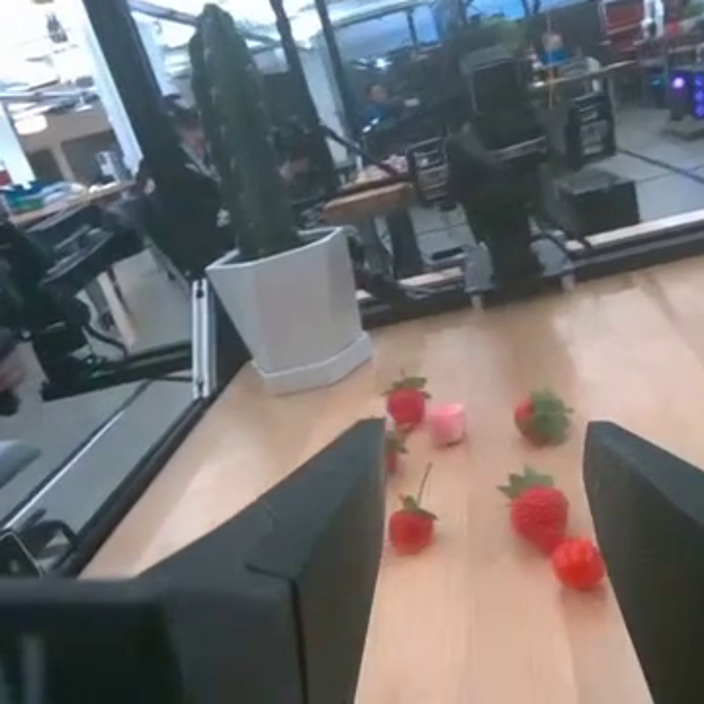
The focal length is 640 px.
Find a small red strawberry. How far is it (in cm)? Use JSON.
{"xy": [577, 564], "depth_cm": 31.0}
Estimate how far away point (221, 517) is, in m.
0.472
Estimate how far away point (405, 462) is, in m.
0.477
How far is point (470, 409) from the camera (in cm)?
53.0
